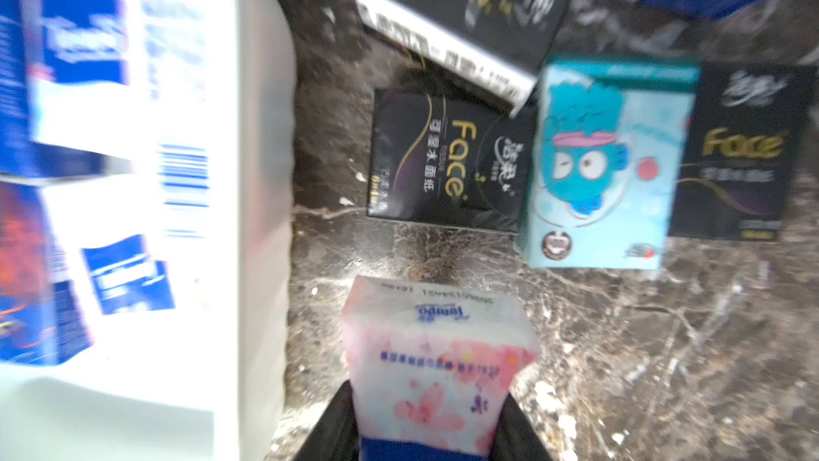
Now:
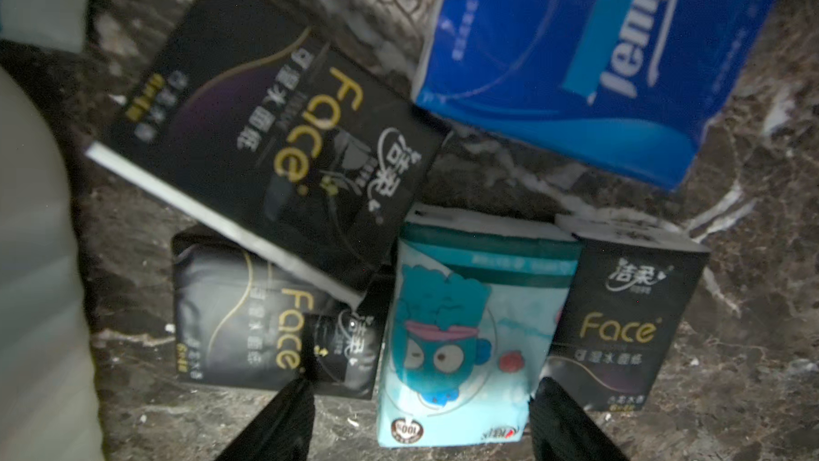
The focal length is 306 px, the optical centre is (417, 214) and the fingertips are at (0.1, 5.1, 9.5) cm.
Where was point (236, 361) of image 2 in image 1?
[415, 189]
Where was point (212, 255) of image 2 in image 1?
[402, 98]
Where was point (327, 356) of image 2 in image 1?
[485, 183]
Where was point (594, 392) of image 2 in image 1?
[725, 213]
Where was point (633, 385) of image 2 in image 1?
[766, 207]
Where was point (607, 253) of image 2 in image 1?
[721, 72]
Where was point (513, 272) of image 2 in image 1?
[643, 80]
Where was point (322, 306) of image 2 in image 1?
[482, 135]
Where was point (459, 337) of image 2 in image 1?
[601, 142]
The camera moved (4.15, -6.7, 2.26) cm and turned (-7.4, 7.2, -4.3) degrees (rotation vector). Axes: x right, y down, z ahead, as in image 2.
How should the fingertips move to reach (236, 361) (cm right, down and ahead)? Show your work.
Match in image 1: (415, 189)
Lens distortion: small
Without the rotation = (415, 189) rotated by (7.4, -7.2, 4.3) degrees = (379, 147)
Parallax in y = 147 - 361 = -214 px
Pixels from centre = 147 - 214 = -67 px
Depth = (focal length * move down - pixels from centre * move ahead) / parallax = (306 * (-6.7) - (-67) * 2.26) / (-214) = (-2050.2 - (-151.42)) / (-214) = -1898.78 / (-214) = 8.9 cm
Right of the camera: about -5.3 cm
Down from the camera: about 4.0 cm
Offset = (right, down, depth) - fingertips = (-5.3, 4.0, 8.9) - (0.1, 5.1, 9.5) = (-5.4, -1.1, -0.6) cm
Between the fingers? no
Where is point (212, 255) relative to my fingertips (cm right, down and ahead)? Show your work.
Match in image 1: (402, 98)
Lens distortion: small
Without the rotation = (402, 98) rotated by (7.4, -7.2, 4.3) degrees = (372, 46)
Parallax in y = 46 - 255 = -209 px
Pixels from centre = 46 - 214 = -168 px
Depth = (focal length * move down - pixels from centre * move ahead) / parallax = (306 * (-6.7) - (-168) * 2.26) / (-209) = (-2050.2 - (-379.68)) / (-209) = -1670.52 / (-209) = 8.0 cm
Right of the camera = (x - centre x) * depth / focal length = (212 - 417) * 8.0 / 306 = -5.4 cm
Down from the camera = (y - centre y) * depth / focal length = (255 - 214) * 8.0 / 306 = 1.1 cm
Offset = (right, down, depth) - fingertips = (-5.4, 1.1, 8.0) - (0.1, 5.1, 9.5) = (-5.5, -4.0, -1.5) cm
Between the fingers? no
